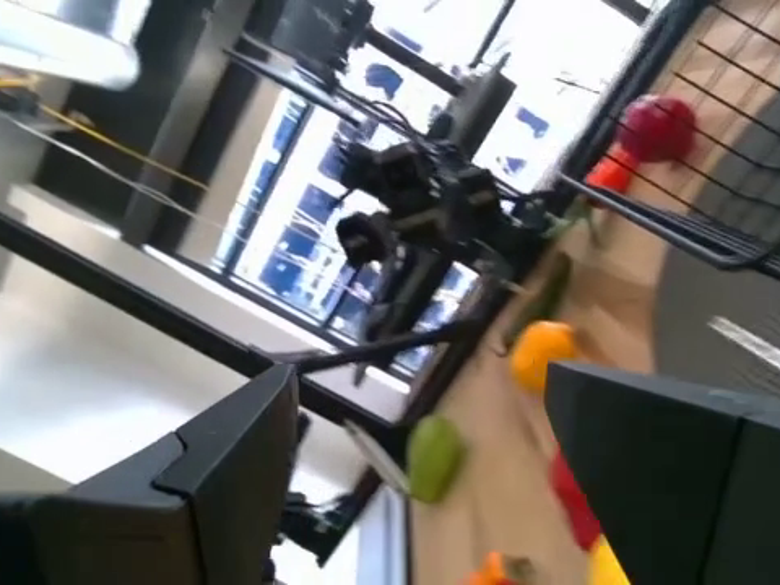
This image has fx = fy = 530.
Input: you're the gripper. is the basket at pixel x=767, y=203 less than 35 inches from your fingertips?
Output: Yes
